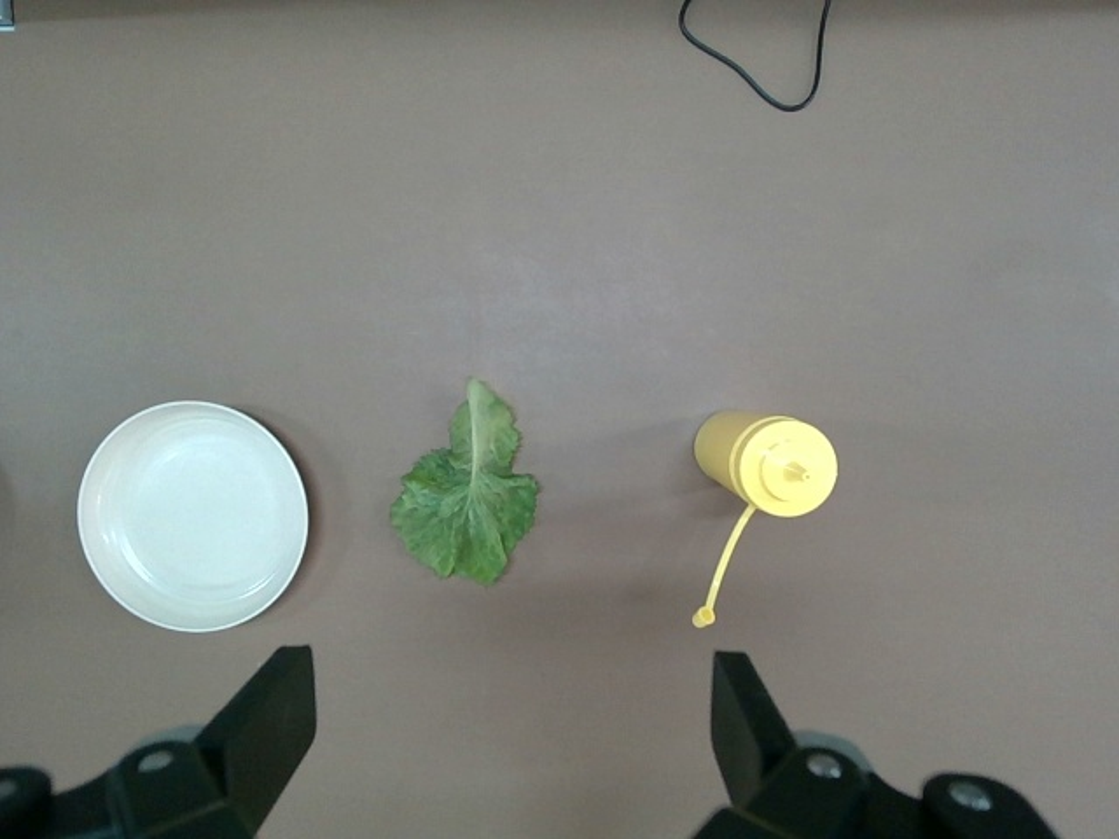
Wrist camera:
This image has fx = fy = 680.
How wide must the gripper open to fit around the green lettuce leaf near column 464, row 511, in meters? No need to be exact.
0.11 m.
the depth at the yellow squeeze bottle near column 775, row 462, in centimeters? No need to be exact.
42 cm.
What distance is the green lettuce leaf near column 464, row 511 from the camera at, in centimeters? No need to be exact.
58 cm.
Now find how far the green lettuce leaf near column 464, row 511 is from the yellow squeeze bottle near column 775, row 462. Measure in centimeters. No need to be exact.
28 cm.
